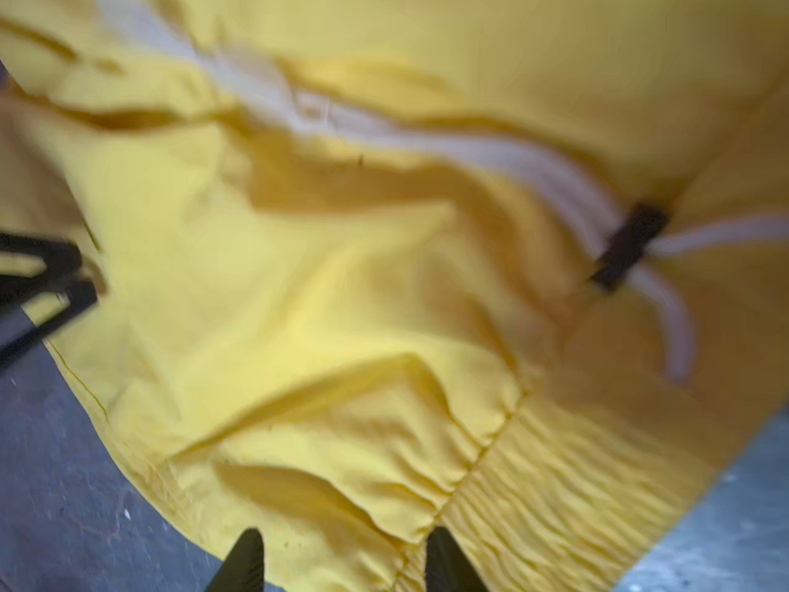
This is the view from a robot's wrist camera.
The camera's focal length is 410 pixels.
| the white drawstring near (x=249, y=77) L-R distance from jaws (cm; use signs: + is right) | -3.4 |
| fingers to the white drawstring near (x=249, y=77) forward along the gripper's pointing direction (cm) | 12.6 |
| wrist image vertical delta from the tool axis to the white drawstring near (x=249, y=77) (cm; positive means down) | -9.3 |
